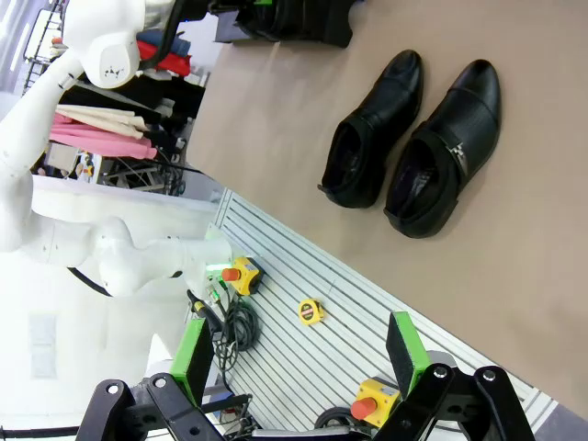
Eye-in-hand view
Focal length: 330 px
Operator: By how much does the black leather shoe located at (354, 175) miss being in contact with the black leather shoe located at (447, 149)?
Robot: 0.05 m.
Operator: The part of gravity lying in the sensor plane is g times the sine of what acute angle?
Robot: 45°.
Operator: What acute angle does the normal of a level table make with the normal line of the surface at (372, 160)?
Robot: 87°.
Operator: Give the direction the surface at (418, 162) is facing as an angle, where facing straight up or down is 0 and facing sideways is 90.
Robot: 27°.
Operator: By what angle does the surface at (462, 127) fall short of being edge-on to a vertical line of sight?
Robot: 50°.
